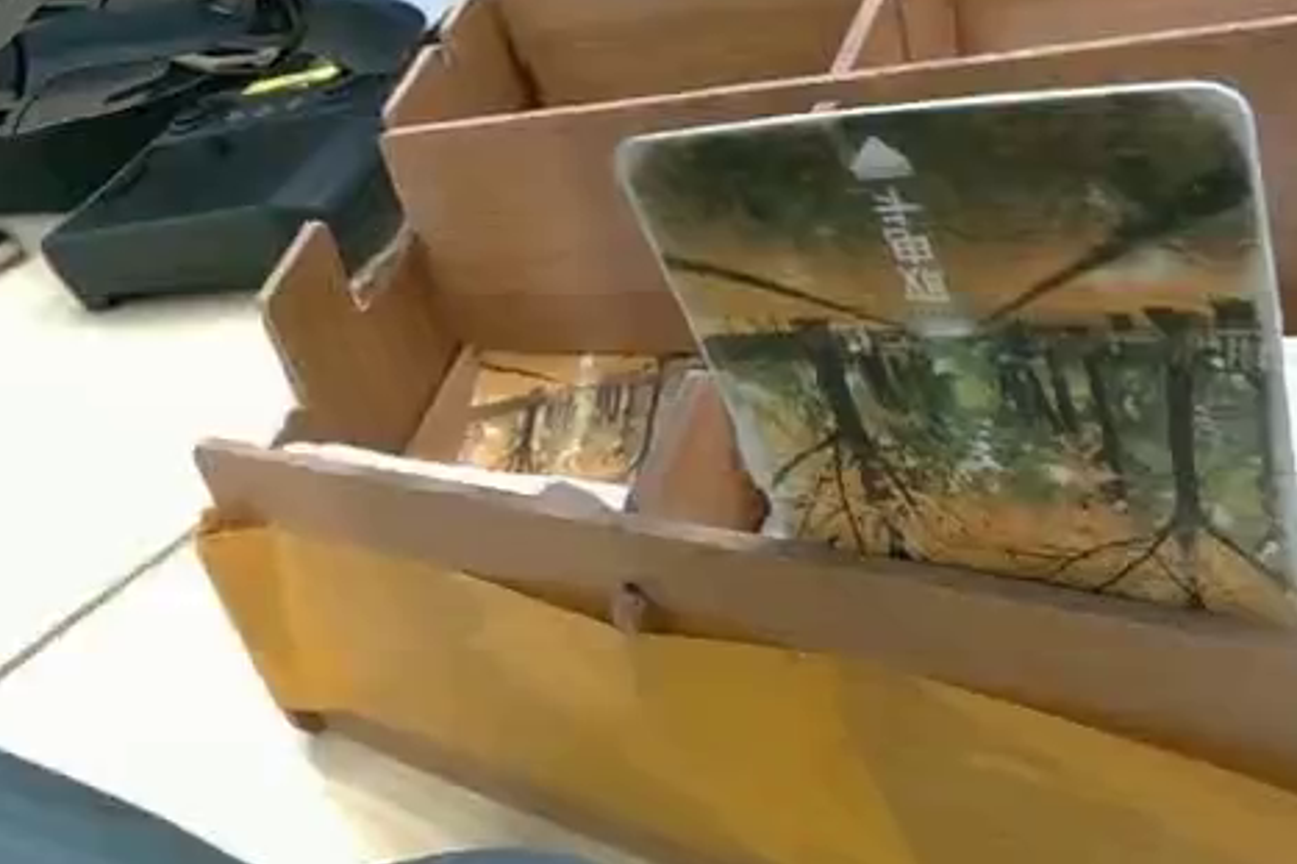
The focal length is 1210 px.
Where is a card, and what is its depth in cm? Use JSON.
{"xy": [981, 345], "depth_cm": 10.7}
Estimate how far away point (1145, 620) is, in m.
0.12
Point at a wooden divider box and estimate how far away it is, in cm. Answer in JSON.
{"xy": [931, 818], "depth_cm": 14.7}
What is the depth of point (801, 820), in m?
0.16
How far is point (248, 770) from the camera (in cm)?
24.2
